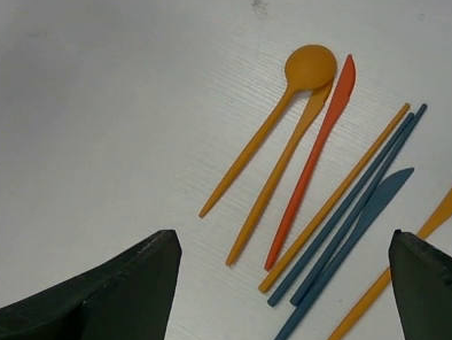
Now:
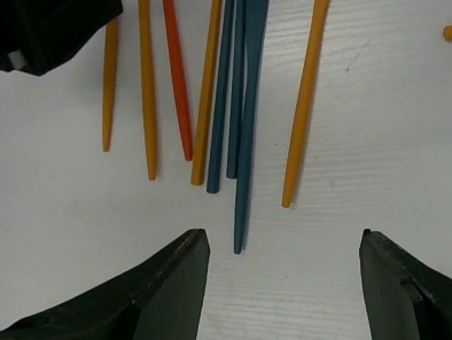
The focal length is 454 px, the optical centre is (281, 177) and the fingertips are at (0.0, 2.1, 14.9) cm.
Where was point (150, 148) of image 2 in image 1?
[240, 241]
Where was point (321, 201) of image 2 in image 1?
out of view
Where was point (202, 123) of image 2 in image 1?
[293, 250]
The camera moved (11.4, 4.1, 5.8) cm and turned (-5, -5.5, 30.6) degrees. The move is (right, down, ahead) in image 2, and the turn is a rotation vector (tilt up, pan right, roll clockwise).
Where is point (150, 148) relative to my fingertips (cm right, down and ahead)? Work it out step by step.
In image 1: (240, 241)
Lens distortion: small
With the camera's turn undone = (240, 241) rotated by (5, 5.5, -30.6) degrees = (309, 203)
Shift in x = 309 − 150 = 159 px
Pixels from centre = 309 − 281 = 28 px
Depth = (focal length × move right − pixels from centre × move ahead) ÷ shift = (454 × 11.4 − 28 × 5.8) ÷ 159 = (5175.6 − 162.4) ÷ 159 = 5013.2 ÷ 159 = 31.5 cm
Right of the camera = (x − centre x) × depth ÷ focal length = (150 − 281) × 31.5 ÷ 454 = -9.1 cm
Down from the camera = (y − centre y) × depth ÷ focal length = (148 − 177) × 31.5 ÷ 454 = -2.0 cm
From the fingertips = (right, down, depth) − fingertips = (-9.1, -2.0, 31.5) − (0.0, 2.1, 14.9) = (-9.1, -4.1, 16.6) cm
Between the fingers? no
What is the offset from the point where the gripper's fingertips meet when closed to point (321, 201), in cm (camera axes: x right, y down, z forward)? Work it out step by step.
In image 1: out of view, so can't triangulate
Depth ≈ 27.7 cm
Right of the camera = (x − centre x) × depth ÷ focal length = (321 − 281) × 27.7 ÷ 454 = 2.4 cm
Down from the camera = (y − centre y) × depth ÷ focal length = (201 − 177) × 27.7 ÷ 454 = 1.5 cm
From the fingertips = (right, down, depth) − fingertips = (2.4, 1.5, 27.7) − (0.0, 2.1, 14.9) = (2.4, -0.6, 12.8) cm
Between the fingers? no
